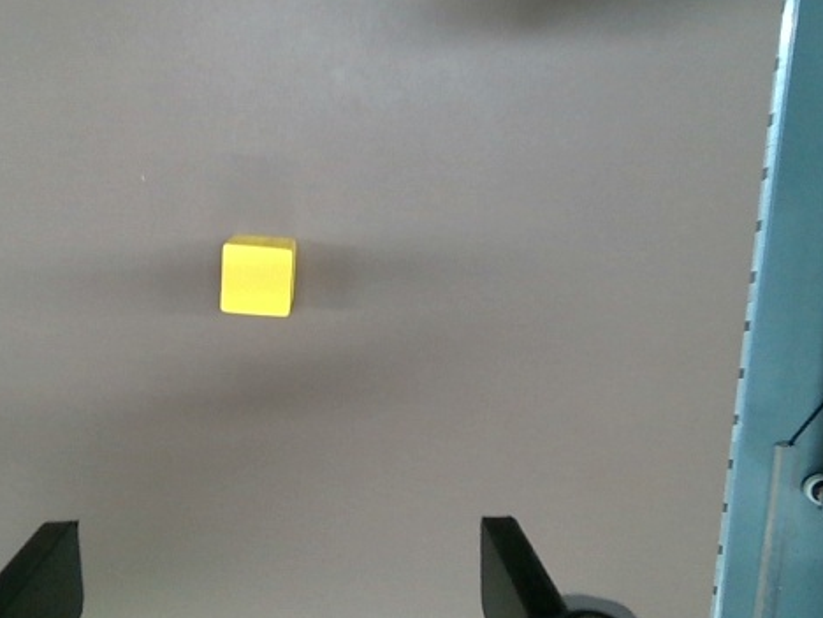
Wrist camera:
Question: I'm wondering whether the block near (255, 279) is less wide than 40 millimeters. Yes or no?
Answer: no

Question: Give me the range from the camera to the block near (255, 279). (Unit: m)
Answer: 0.479 meters

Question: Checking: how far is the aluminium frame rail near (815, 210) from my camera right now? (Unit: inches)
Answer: 20.0 inches

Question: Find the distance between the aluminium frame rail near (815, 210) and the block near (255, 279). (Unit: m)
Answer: 0.422 meters

